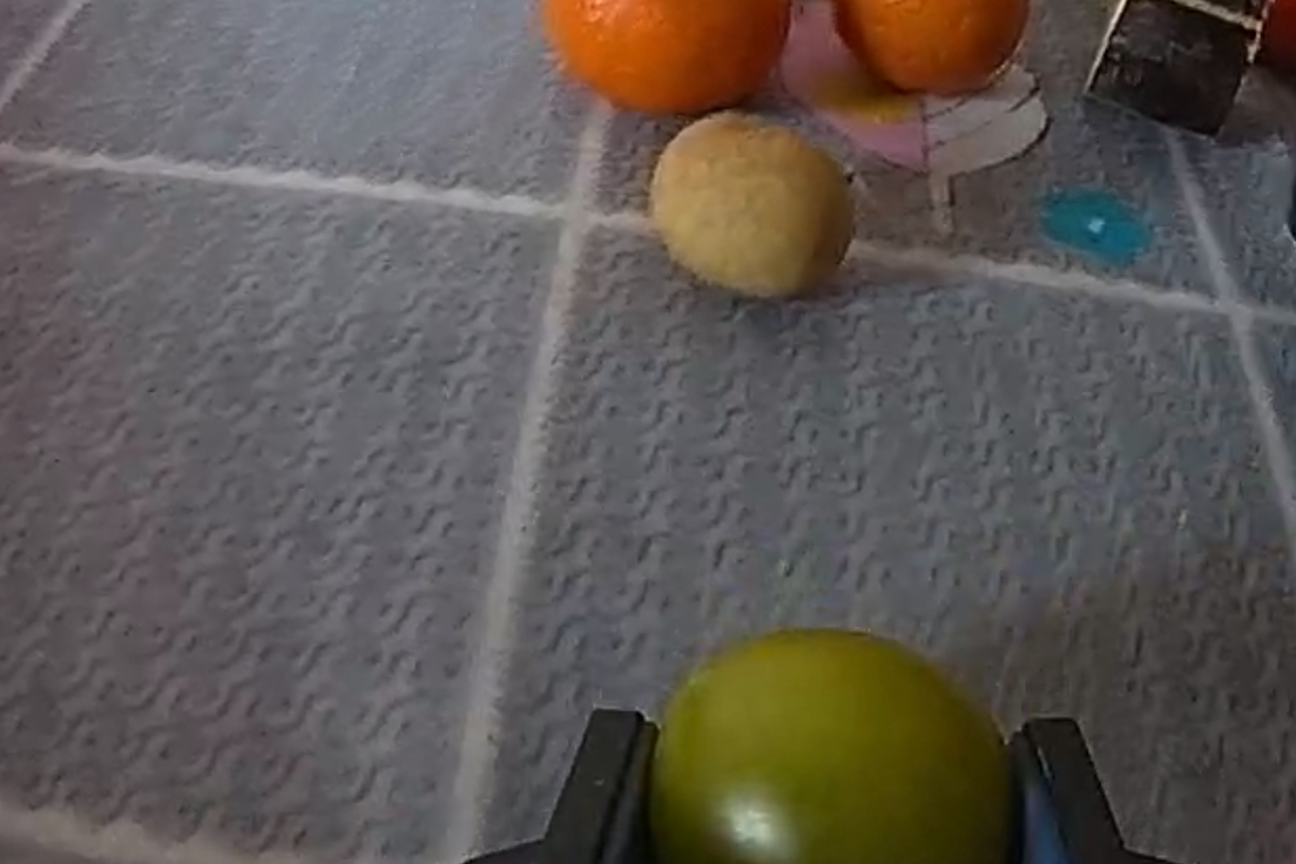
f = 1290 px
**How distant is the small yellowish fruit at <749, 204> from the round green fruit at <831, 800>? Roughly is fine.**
Close to 9 centimetres.

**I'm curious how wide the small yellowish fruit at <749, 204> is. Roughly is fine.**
Roughly 3 centimetres.

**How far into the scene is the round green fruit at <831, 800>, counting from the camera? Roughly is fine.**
10 centimetres or so.

